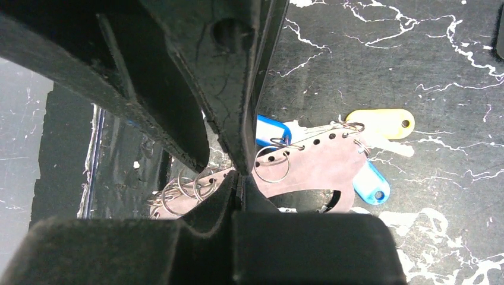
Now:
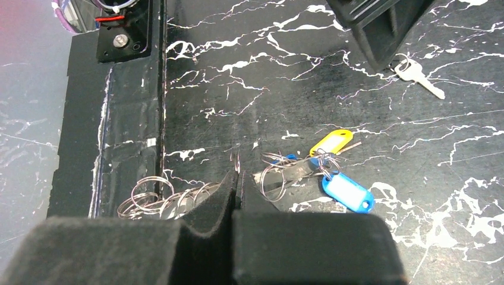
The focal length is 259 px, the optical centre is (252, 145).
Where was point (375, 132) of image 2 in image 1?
[451, 147]
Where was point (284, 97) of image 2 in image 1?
[349, 67]
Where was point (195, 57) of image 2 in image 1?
out of view
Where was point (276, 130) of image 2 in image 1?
[326, 111]
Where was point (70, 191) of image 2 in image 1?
[67, 122]
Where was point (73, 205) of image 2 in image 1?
[71, 141]
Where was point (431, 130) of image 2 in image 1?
out of view
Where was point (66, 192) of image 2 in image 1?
[62, 122]
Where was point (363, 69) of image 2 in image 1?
[470, 54]
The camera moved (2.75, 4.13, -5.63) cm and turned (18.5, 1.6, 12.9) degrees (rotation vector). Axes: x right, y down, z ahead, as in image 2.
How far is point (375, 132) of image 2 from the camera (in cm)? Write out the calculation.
In image 1: (451, 147)
Lens distortion: small
With the camera's turn undone = (451, 147) rotated by (-18.5, -1.6, -12.9) degrees = (450, 187)
Parallax in x = 450 − 375 = 75 px
Pixels from centre = 450 − 252 = 198 px
Depth = (focal length × move right − pixels from centre × move ahead) ÷ parallax = (259 × 2.75 − 198 × (-5.63)) ÷ 75 = (712.25 − (-1114.74)) ÷ 75 = 1826.99 ÷ 75 = 24.4 cm
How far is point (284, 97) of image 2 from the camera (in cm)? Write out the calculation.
In image 1: (349, 67)
Lens distortion: small
With the camera's turn undone = (349, 67) rotated by (-18.5, -1.6, -12.9) degrees = (326, 135)
Parallax in x = 326 − 284 = 42 px
Pixels from centre = 326 − 252 = 74 px
Depth = (focal length × move right − pixels from centre × move ahead) ÷ parallax = (259 × 2.75 − 74 × (-5.63)) ÷ 42 = (712.25 − (-416.62)) ÷ 42 = 1128.87 ÷ 42 = 26.9 cm
